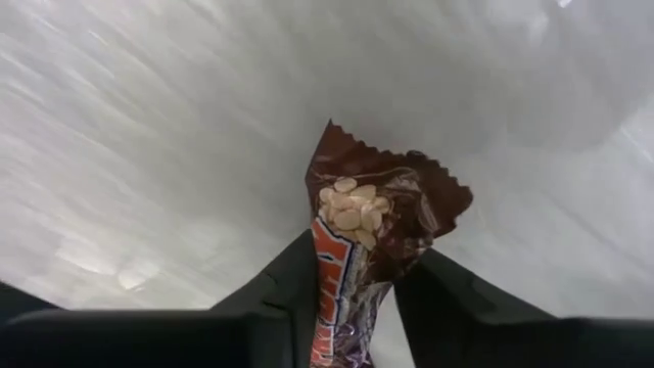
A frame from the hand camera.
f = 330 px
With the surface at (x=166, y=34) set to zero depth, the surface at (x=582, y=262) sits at 2.2 cm.
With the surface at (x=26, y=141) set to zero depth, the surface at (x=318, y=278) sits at -3.2 cm.
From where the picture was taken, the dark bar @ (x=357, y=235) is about 7.3 cm away.
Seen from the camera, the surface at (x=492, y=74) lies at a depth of 7.3 cm.
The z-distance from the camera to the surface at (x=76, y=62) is 9.1 cm.
